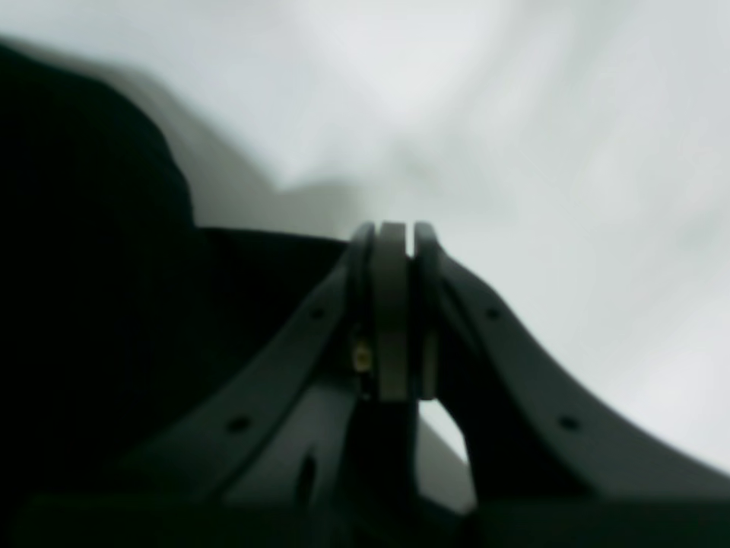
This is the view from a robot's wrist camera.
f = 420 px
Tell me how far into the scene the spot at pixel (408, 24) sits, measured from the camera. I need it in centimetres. 18.9 cm.
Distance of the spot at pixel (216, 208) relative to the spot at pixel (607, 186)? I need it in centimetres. 17.3 cm.
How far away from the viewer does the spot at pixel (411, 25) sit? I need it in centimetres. 18.9 cm.
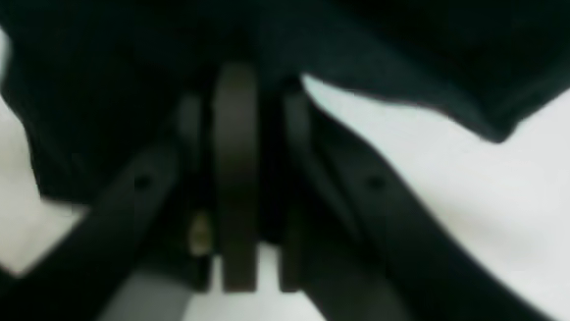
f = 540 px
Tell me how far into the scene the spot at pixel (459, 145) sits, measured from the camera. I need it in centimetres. 15.7 cm.
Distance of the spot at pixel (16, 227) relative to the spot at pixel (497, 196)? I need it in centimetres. 19.2 cm.
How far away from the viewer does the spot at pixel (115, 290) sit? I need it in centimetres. 6.2 cm.
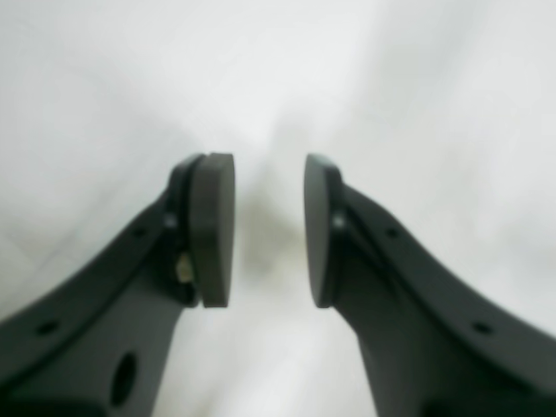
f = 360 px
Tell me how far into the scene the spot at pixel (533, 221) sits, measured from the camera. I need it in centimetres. 15.9 cm.
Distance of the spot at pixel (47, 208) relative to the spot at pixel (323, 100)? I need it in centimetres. 17.0 cm.
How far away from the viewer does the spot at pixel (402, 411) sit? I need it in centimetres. 7.1 cm.
